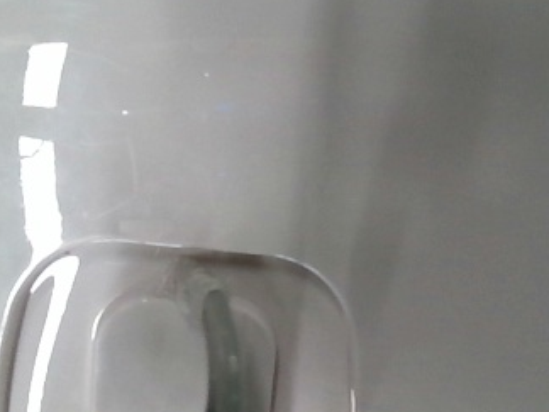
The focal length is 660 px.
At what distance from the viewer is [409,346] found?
21.4 cm

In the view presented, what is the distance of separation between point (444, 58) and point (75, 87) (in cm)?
11.1

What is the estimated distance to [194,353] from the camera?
0.615 feet

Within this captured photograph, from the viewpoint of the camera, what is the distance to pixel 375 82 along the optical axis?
0.641ft

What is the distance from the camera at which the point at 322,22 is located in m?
0.192

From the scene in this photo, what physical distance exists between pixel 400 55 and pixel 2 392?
16.3cm

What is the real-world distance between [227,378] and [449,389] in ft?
0.281

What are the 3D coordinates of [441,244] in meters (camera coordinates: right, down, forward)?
(0.053, 0.012, 0.208)

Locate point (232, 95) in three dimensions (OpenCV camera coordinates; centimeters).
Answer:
(-1.2, -3.3, 20.0)

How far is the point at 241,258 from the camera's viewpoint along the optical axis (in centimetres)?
19.8

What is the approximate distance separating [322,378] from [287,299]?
33 millimetres

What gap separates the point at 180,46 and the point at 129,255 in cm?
6.4

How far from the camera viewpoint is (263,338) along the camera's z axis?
196 millimetres

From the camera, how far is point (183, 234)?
20.3 centimetres

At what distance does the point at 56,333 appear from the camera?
20.8 centimetres

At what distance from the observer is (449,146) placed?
20.1 centimetres

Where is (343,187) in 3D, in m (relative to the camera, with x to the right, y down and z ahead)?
(0.021, -0.006, 0.203)

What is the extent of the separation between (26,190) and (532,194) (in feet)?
0.523
